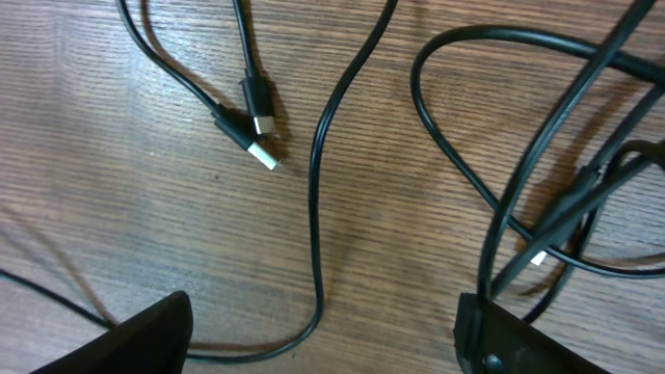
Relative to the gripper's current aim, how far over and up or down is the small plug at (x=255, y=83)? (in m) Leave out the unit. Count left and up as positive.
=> 0.029, 0.053
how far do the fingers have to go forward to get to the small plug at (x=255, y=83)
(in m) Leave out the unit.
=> 0.065
